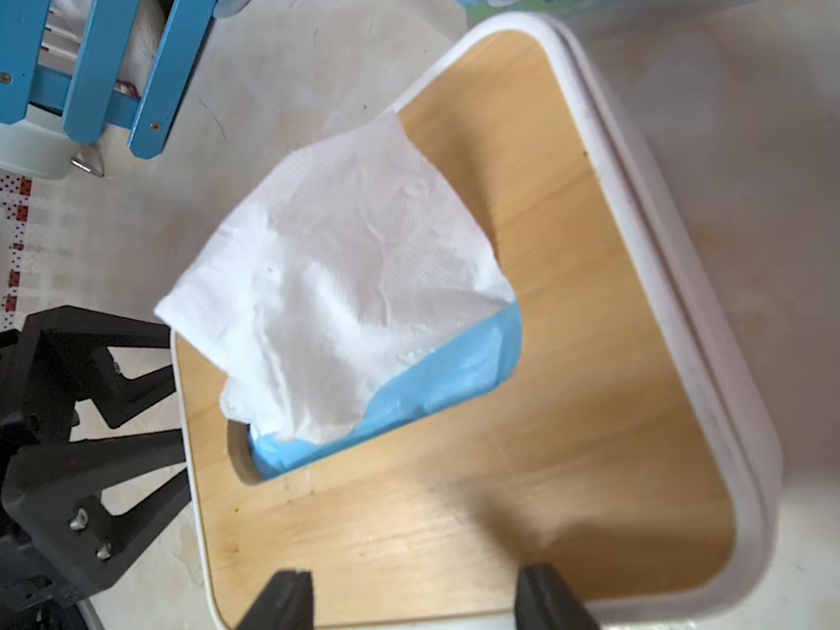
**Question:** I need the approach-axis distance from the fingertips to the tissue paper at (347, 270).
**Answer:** 0.042 metres

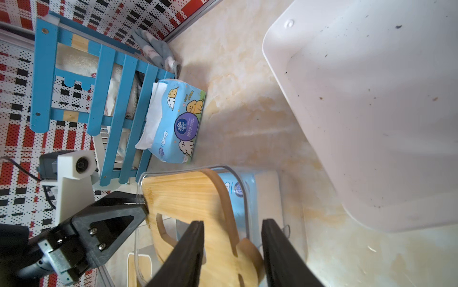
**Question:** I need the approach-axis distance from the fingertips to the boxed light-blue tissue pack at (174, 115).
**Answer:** 0.204 metres

